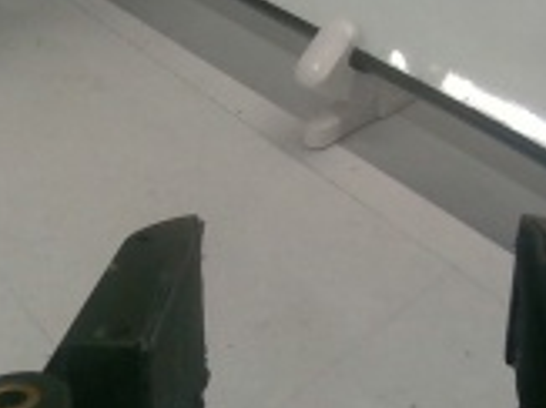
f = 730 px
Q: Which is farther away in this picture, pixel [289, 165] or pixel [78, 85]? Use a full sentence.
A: Between pixel [289, 165] and pixel [78, 85], the more distant from the lens is pixel [78, 85].
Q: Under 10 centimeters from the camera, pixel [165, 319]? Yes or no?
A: Yes
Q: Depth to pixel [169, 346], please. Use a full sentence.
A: The distance between the lens and pixel [169, 346] is 8.2 centimeters.
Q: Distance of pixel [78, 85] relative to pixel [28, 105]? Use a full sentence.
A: A string stretched from pixel [28, 105] to pixel [78, 85] would measure 1.9 centimeters.
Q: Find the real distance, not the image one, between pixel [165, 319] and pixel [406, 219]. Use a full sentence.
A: As the crow flies, pixel [165, 319] to pixel [406, 219] is 13.8 centimeters.
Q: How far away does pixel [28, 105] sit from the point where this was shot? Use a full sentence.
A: Pixel [28, 105] sits 26.1 centimeters from the camera.
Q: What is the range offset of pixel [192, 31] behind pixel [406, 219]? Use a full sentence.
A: Relative to pixel [406, 219], pixel [192, 31] is further back by 8.1 centimeters.
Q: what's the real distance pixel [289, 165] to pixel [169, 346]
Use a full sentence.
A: A straight line from pixel [289, 165] to pixel [169, 346] would be 15.1 centimeters long.
